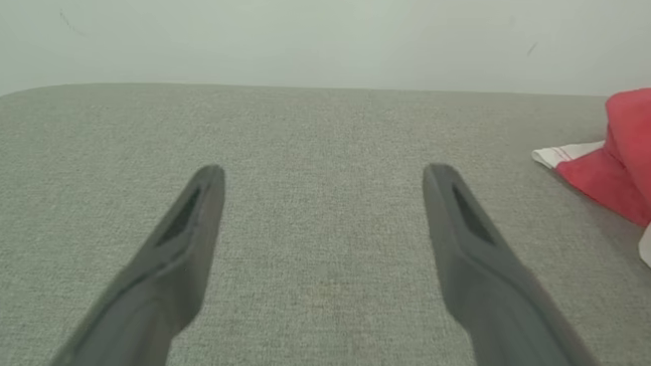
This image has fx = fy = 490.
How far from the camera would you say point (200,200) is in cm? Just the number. 9.5
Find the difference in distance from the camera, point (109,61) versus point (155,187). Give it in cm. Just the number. 30.0
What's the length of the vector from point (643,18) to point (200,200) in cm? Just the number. 68.3
